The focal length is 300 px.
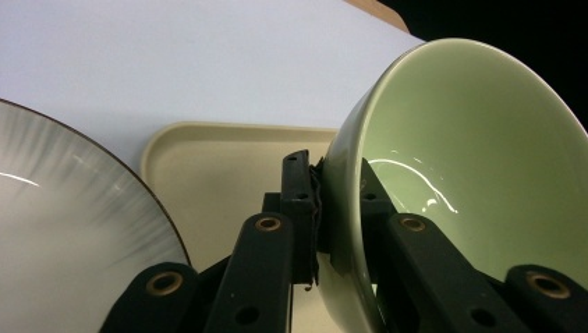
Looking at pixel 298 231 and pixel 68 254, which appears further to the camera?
pixel 68 254

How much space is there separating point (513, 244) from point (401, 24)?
60.6cm

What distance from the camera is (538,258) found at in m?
0.155

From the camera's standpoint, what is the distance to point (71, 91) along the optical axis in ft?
0.528

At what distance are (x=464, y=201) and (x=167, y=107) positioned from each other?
19.1 centimetres

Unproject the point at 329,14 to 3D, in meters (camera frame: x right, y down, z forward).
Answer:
(0.047, -0.199, 0.395)

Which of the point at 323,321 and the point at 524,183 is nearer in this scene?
the point at 524,183

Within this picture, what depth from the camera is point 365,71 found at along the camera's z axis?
0.388 m

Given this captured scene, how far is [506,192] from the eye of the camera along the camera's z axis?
16.9cm

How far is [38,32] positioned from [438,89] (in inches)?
8.46

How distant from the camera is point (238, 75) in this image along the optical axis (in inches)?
9.58

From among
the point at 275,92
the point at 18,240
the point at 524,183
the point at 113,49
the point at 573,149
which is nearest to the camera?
the point at 18,240

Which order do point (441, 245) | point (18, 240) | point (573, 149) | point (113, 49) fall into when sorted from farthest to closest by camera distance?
1. point (113, 49)
2. point (573, 149)
3. point (18, 240)
4. point (441, 245)

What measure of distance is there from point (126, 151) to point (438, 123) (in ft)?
0.571

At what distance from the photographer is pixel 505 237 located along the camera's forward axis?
0.168 meters

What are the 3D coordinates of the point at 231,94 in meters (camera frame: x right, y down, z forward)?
(-0.047, -0.055, 0.231)

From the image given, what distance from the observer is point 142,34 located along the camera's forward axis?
0.670 ft

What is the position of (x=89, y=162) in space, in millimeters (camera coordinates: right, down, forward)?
(-87, -2, 128)

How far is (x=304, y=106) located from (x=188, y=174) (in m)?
0.137

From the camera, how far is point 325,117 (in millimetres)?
291

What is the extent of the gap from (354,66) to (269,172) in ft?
0.737

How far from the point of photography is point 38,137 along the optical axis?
0.396 ft

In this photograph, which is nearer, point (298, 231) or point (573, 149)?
point (298, 231)
